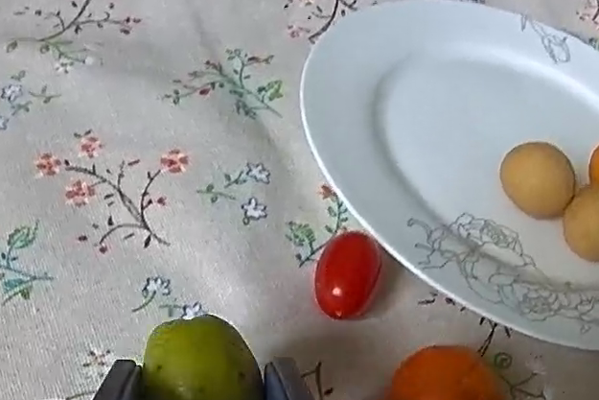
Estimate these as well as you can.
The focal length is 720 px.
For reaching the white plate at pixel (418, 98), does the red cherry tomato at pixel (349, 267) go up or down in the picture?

Up.

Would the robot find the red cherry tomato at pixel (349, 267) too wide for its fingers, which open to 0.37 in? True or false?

True.

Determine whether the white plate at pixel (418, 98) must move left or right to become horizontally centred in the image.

Left.

